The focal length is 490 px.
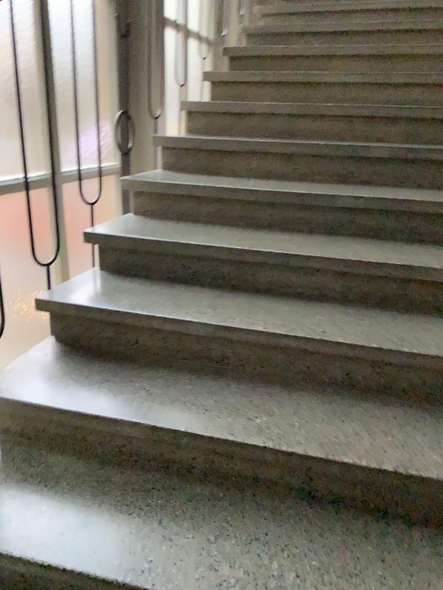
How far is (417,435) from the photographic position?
120 cm

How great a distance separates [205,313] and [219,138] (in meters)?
1.11

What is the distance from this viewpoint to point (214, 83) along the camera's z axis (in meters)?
2.83

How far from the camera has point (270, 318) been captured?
1489 mm

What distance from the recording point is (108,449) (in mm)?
1331

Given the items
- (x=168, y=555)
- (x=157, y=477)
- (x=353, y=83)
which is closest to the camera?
(x=168, y=555)

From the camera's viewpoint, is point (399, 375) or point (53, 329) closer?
point (399, 375)

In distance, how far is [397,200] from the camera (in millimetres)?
1788

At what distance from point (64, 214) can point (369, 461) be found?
1670 millimetres

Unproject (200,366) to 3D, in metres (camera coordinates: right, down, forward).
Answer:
(-0.06, 0.24, 1.50)

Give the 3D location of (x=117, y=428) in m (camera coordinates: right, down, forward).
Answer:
(-0.27, 0.37, 1.28)

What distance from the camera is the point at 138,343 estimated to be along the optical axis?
1.55 metres

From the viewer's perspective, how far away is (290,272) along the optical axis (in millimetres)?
1671

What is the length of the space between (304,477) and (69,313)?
0.88 meters

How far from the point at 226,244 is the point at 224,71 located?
165cm

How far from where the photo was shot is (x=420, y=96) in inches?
92.5

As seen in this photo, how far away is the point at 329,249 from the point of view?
169cm

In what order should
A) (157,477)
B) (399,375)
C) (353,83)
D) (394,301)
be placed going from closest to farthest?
1. (157,477)
2. (399,375)
3. (394,301)
4. (353,83)

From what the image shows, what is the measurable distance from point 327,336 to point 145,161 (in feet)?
4.07

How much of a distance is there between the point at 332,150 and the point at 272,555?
1.69 m

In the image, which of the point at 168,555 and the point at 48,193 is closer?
the point at 168,555

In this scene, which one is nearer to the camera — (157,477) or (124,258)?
(157,477)

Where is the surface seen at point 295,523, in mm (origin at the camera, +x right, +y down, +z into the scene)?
(172, 542, 1128)
